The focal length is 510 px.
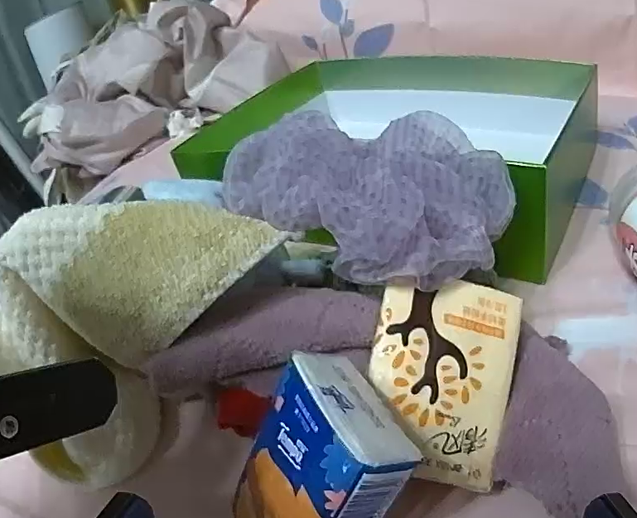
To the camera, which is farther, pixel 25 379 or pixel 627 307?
pixel 627 307

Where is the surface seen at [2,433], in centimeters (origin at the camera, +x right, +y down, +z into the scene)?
(-7.0, 3.4, 9.1)

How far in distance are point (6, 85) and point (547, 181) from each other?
1626 millimetres

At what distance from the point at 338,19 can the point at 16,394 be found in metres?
0.596

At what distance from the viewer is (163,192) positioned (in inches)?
9.40

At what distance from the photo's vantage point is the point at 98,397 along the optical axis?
0.122 metres

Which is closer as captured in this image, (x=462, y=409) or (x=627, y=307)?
(x=462, y=409)

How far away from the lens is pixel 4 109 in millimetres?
1373

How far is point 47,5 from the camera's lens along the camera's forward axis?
1127 millimetres

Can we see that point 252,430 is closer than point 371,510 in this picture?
No

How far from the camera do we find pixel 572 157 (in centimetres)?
27.7

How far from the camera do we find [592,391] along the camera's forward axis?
0.156 meters

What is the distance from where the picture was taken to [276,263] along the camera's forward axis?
9.11 inches

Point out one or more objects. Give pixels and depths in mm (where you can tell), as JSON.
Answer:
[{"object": "puff", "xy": [375, 196], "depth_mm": 171}, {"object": "blue tissue pack", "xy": [325, 486], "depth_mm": 125}, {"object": "box", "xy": [566, 180]}, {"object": "mauve towel", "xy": [276, 337], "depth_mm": 195}, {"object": "orange-print tissue pack", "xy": [450, 387], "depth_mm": 166}]

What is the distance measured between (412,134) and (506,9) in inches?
16.02

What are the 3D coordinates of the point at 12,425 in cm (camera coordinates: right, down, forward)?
(-7.0, 3.4, 9.6)

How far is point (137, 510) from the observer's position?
91 mm

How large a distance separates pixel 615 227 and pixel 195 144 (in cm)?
29.9
